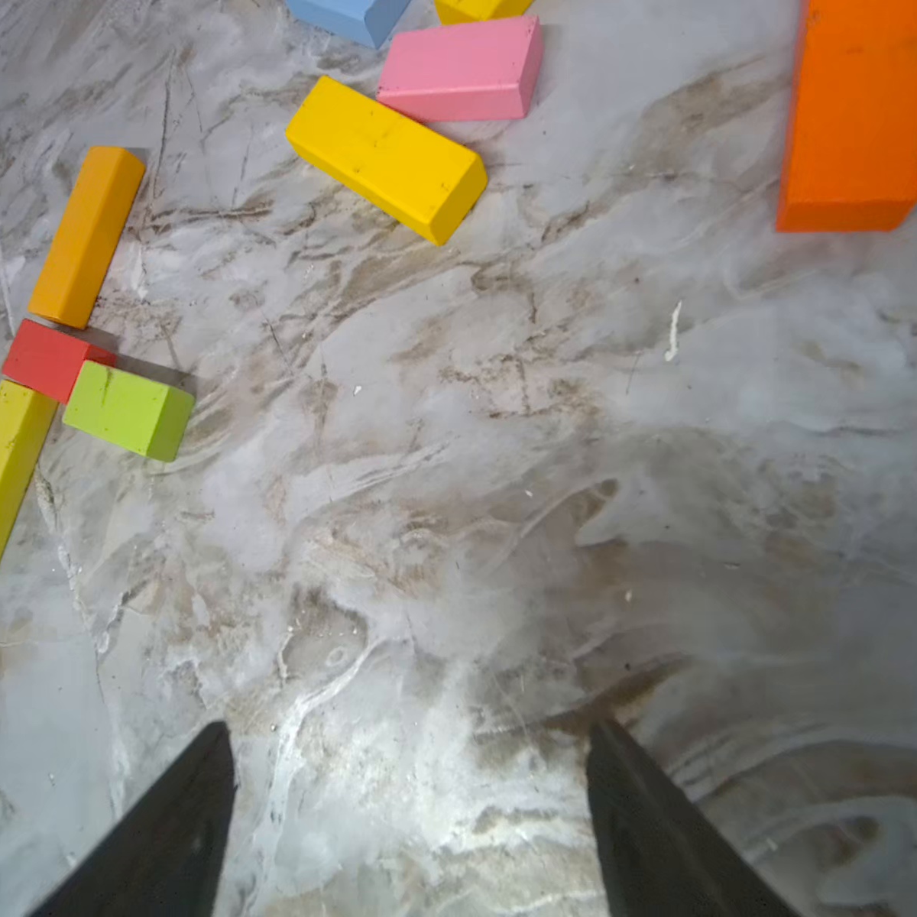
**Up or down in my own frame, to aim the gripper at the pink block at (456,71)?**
up

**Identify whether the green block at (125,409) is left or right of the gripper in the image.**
left

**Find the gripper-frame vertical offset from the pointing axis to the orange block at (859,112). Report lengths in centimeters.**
up by 10.3

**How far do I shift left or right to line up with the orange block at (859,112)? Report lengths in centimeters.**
right by 12.0

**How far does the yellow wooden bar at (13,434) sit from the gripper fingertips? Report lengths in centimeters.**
26.0

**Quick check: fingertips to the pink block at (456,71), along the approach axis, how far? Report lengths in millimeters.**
170

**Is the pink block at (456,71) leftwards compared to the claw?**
no

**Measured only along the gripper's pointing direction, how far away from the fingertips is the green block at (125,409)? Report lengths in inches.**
5.7

